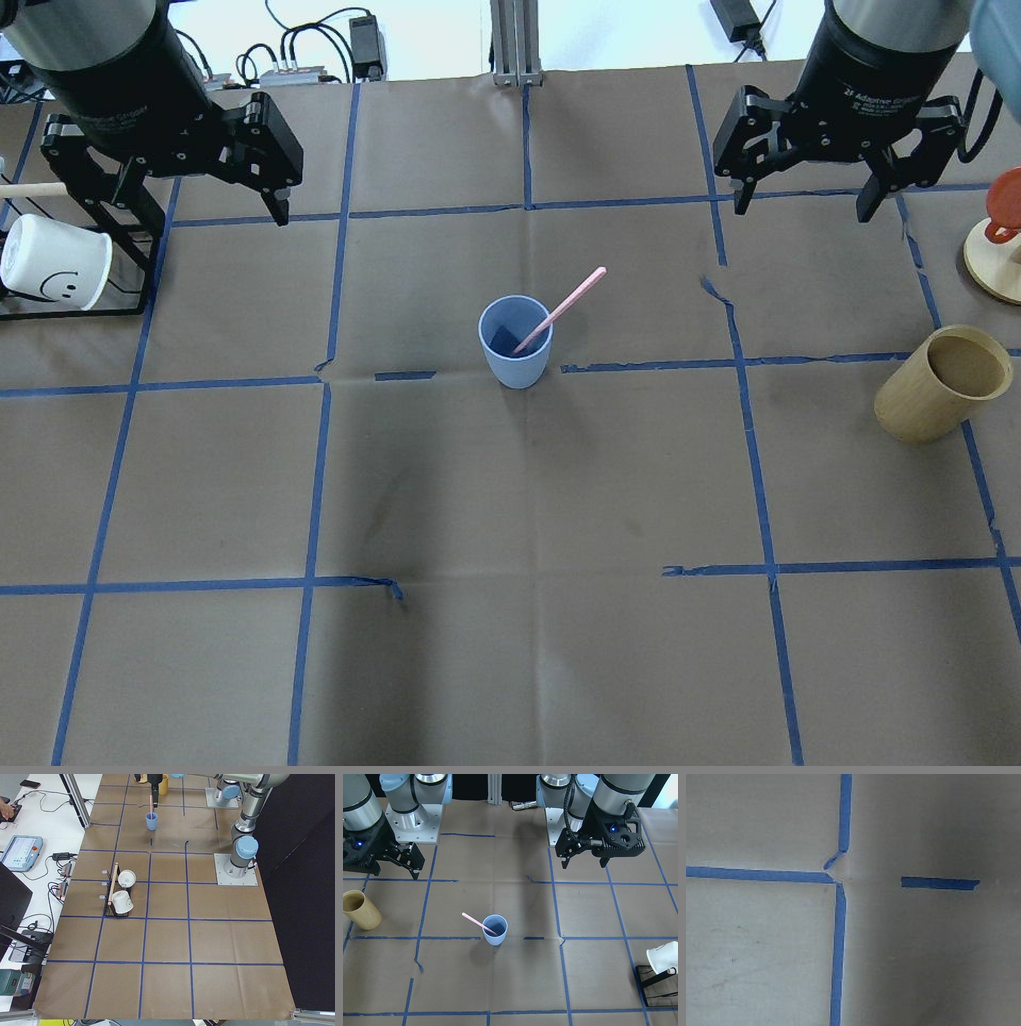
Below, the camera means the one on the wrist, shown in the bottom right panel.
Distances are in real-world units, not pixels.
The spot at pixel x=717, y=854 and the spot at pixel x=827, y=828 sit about 10.6 cm from each other.
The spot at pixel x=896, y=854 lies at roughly 49.0 cm from the camera.
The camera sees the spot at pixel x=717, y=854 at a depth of 49.3 cm.
